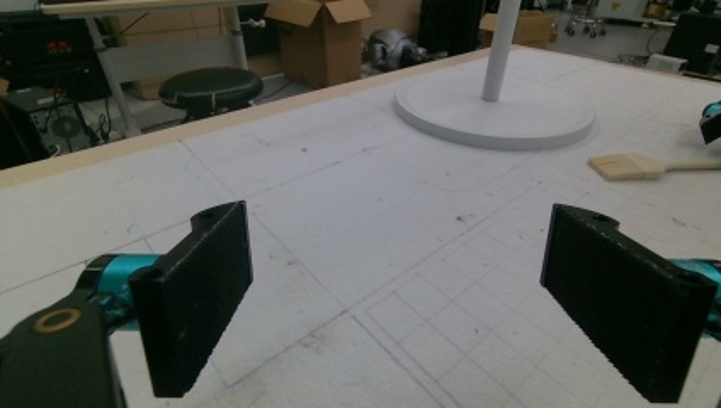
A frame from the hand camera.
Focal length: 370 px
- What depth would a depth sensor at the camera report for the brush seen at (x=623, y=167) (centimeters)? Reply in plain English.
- That's 30.0cm.
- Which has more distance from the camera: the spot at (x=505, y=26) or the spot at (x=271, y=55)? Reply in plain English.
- The spot at (x=271, y=55).
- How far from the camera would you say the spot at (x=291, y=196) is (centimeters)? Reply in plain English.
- About 27.3cm.
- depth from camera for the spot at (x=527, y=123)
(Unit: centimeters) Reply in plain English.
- Estimated at 35.5cm.
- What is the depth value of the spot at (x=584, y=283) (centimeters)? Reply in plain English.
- Roughly 8.4cm.
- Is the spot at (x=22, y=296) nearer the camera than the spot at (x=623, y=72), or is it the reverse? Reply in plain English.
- The spot at (x=22, y=296), by the look of it.
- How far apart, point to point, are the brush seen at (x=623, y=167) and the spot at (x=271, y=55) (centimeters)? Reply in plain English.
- Best guess: 255.6cm.
